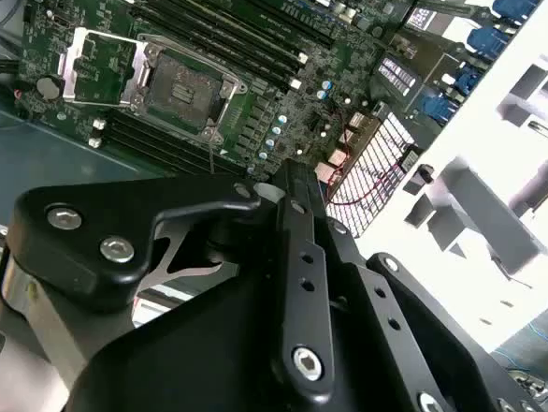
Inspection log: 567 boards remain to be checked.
> Point (50, 71) is how far from the camera?
around 0.331 m
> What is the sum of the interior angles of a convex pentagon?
540 degrees
> Camera-to-point (221, 257) range?
around 0.111 m
> What's the depth to point (151, 195)?
around 0.092 m
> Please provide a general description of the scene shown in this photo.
A black robotic gripper with metal fasteners extends over a workspace from the bottom of the view. Beyond it lies a green circuit board with a processor socket, long black slots and blue connectors along one edge. A white surface with grey and black shapes is visible on the right.
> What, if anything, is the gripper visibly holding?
Nothing visible
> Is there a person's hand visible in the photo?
No, there is no person's hand visible in the photo.
> Give me the depth of the socket at (182, 88).
around 0.334 m
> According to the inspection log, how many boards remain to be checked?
According to the log, 567 boards remain to be checked.
